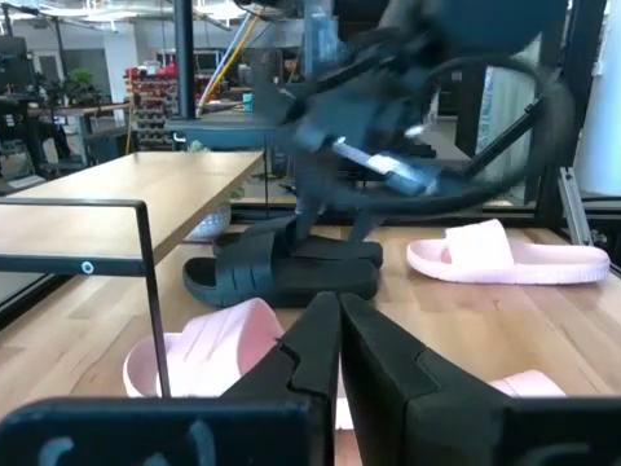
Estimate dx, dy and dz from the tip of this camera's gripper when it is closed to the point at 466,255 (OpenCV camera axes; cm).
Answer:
(19.7, 1.0, 44.4)

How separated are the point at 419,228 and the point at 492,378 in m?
0.37

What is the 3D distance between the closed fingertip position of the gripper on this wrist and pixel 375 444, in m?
0.04

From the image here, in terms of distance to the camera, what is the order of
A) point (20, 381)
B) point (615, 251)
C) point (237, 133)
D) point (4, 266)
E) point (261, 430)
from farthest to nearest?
point (237, 133) → point (615, 251) → point (20, 381) → point (4, 266) → point (261, 430)

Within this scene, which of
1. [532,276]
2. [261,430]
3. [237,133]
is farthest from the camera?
[237,133]

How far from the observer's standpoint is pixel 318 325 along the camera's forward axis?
0.273ft

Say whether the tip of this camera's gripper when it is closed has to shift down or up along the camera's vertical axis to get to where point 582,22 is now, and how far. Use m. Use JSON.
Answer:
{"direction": "up", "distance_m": 0.331}

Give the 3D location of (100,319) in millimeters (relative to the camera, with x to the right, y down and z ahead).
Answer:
(-234, 96, 457)

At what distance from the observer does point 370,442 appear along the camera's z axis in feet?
0.24

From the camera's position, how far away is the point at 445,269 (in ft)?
1.83

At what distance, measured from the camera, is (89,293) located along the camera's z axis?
0.51m

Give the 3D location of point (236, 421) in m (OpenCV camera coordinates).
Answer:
(-0.006, 0.016, 0.034)

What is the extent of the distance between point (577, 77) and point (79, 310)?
2.554 feet

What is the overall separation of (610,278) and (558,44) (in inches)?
13.92

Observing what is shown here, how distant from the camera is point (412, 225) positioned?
0.74 m

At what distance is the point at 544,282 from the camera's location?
0.54m

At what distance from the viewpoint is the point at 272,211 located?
812 mm

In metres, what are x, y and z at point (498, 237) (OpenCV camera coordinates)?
(0.242, 0.006, 0.544)

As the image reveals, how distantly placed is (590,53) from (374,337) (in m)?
0.76

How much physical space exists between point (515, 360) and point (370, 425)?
1.273ft

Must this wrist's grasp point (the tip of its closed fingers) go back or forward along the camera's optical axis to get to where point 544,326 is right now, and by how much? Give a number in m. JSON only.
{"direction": "forward", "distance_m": 0.344}

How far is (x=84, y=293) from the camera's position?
0.51 m

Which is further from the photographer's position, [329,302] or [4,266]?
[4,266]

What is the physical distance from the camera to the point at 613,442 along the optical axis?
0.118 ft

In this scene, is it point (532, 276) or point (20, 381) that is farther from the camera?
point (532, 276)

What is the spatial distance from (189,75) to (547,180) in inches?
35.46

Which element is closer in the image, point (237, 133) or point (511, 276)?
point (511, 276)
